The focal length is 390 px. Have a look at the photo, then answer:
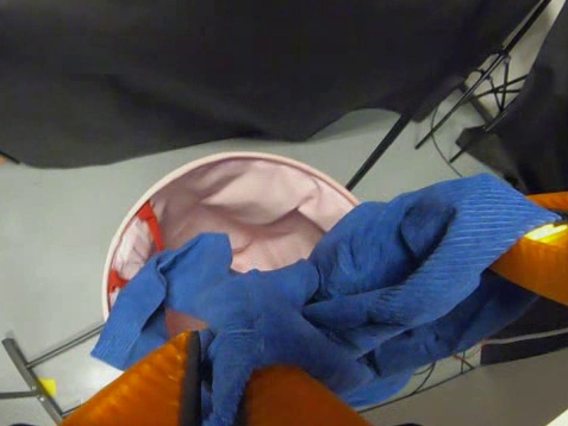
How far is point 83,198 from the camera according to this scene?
0.76 metres

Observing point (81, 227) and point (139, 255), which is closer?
point (139, 255)

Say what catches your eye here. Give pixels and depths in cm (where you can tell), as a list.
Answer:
- hamper (274, 196): 42.8 cm
- blue garment (334, 292)

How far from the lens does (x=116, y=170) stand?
81.7cm

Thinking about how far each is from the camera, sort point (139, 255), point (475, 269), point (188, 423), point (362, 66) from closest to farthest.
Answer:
point (188, 423), point (475, 269), point (139, 255), point (362, 66)

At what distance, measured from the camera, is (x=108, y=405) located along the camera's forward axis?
0.09m

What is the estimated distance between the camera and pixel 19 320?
610 mm

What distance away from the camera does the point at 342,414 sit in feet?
0.31

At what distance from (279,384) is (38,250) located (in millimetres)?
765

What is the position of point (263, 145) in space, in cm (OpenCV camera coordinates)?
(-4.5, -17.8, 87.8)

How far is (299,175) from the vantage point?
1.327 feet

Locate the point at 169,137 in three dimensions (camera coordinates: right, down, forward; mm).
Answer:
(-240, -182, 764)

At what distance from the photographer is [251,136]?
86.0cm

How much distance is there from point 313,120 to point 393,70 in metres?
0.22

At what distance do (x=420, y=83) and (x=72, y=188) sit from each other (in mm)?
834

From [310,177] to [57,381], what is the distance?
25.85 inches

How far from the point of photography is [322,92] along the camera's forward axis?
2.424ft

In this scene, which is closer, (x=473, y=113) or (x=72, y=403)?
(x=72, y=403)
